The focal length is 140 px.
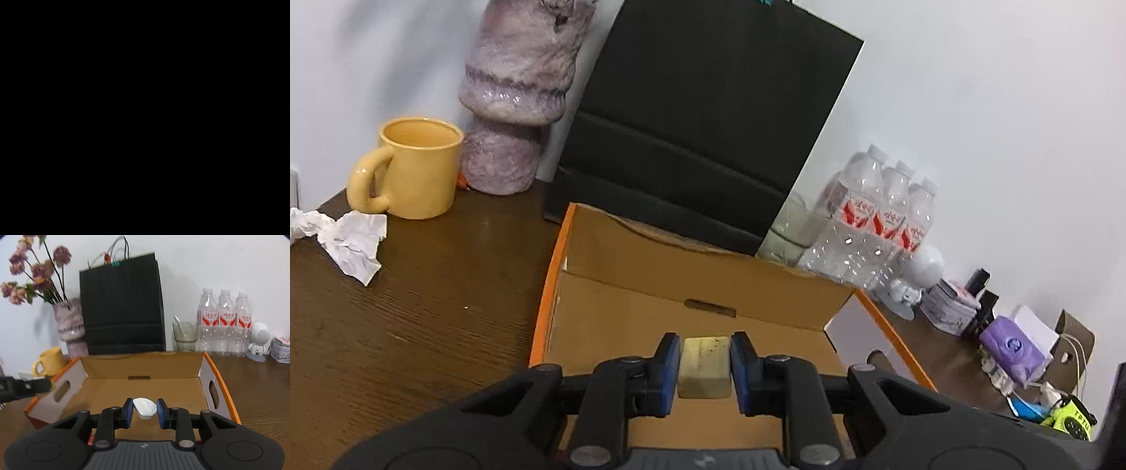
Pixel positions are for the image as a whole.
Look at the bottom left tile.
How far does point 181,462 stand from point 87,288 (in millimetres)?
467

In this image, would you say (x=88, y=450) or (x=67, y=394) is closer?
(x=88, y=450)

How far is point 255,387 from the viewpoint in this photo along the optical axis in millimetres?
273

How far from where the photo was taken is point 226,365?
0.384 m

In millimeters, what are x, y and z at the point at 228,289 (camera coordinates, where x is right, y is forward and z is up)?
(263, 372, 208)

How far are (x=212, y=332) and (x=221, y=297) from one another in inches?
4.89

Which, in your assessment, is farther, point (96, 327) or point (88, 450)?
point (96, 327)

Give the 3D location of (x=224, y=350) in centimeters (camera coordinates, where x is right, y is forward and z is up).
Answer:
(27.5, 44.1, 1.1)

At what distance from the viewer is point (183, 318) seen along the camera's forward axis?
0.478m

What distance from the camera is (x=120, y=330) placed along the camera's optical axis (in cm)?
42.0

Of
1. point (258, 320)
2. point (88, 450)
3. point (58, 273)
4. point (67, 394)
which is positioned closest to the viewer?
point (88, 450)

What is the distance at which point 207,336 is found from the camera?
1.408 feet

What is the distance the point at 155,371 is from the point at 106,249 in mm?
471

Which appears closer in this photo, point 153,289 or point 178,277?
point 153,289

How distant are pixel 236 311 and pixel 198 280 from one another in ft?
0.519

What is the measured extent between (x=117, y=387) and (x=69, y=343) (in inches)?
11.12

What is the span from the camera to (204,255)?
1.194 ft

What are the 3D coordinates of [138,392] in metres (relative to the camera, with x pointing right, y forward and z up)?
(-0.014, 0.315, -0.089)

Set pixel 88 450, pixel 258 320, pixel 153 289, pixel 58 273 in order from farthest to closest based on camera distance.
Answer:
pixel 58 273 → pixel 258 320 → pixel 153 289 → pixel 88 450

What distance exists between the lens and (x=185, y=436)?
0.193ft

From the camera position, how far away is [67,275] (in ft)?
1.589

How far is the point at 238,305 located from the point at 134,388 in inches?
16.32

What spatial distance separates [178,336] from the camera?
0.446 meters
